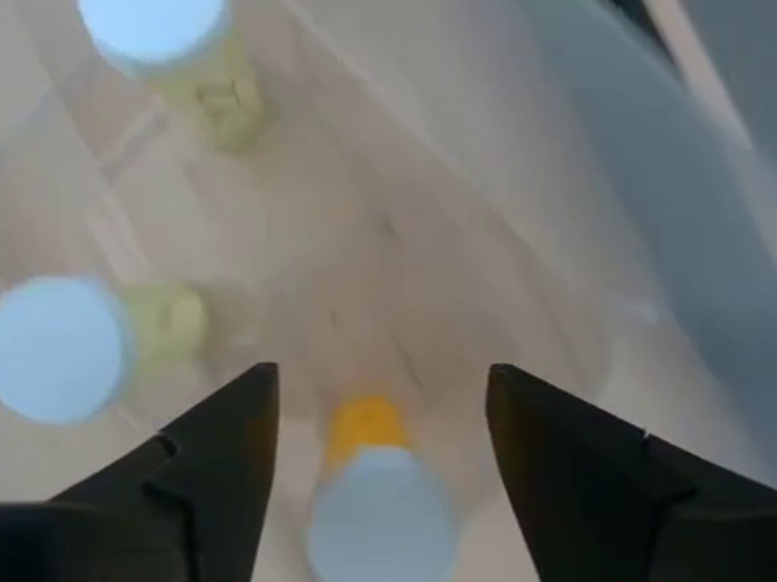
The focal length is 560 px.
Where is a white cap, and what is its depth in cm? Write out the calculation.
Location: (56, 346)
Edge pixels: (56, 278), (56, 423)
Span in the image = 423 - 278 = 145 px
Real span ~ 2.9 cm
Depth = focal length * real span / span in the image = 560 * 2.9 / 145 = 11.2 cm
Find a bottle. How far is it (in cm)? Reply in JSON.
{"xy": [157, 14], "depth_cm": 10.2}
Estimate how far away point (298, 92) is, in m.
0.167
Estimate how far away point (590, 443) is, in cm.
7.2
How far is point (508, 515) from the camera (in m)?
0.165
